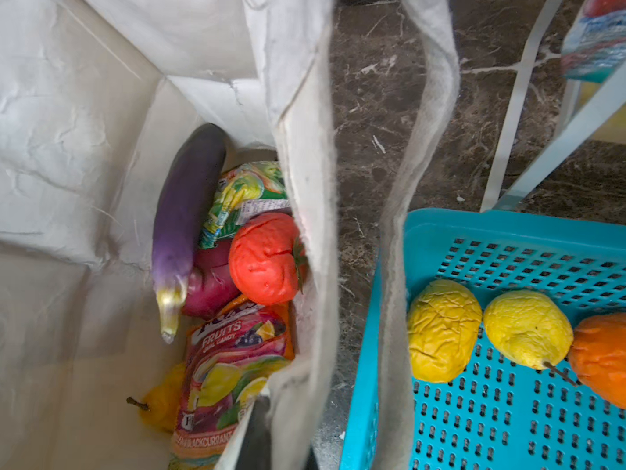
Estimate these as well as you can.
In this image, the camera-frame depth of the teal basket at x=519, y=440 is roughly 9.7 inches.
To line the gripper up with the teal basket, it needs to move 8.1 inches right.
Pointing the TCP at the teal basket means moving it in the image down.
